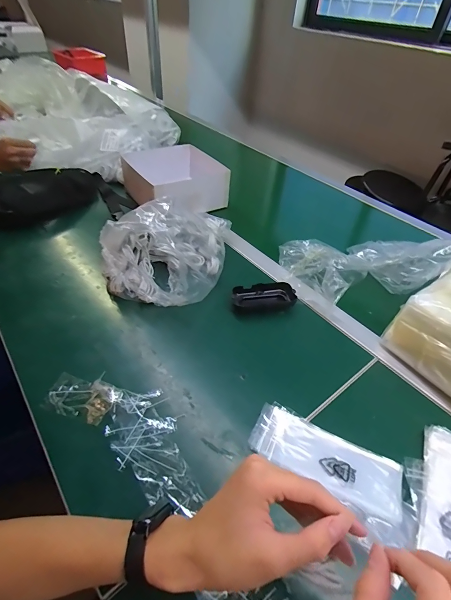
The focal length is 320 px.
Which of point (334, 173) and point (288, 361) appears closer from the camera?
point (288, 361)

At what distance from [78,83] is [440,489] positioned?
1522 millimetres

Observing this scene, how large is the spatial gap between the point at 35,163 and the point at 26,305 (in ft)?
1.51

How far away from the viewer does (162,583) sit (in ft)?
0.76

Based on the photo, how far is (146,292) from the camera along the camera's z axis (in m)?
0.56

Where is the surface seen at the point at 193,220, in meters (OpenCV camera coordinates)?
(-0.064, -0.161, 0.646)

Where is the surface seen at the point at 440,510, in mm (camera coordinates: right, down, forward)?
(231, 227, 343)

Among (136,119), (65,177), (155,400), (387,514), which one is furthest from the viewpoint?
(136,119)

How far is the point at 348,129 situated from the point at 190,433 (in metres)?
2.09

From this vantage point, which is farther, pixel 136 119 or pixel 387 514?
pixel 136 119

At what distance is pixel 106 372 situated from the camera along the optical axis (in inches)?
17.43

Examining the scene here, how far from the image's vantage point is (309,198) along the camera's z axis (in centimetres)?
218.8

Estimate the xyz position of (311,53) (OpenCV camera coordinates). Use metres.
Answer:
(0.460, -1.330, 1.716)

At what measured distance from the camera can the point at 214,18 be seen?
151.9 centimetres

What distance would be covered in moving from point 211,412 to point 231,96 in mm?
1816

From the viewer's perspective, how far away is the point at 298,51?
5.757 ft

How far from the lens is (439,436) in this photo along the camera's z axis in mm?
403

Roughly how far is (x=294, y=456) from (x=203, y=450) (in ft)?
0.36

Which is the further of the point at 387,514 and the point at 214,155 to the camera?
the point at 214,155

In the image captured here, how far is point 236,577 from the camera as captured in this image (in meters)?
0.21

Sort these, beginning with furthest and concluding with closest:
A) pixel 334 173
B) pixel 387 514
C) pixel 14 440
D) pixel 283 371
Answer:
pixel 334 173
pixel 14 440
pixel 283 371
pixel 387 514

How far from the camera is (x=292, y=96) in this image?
6.155 feet

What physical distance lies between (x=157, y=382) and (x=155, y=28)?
1.56 meters
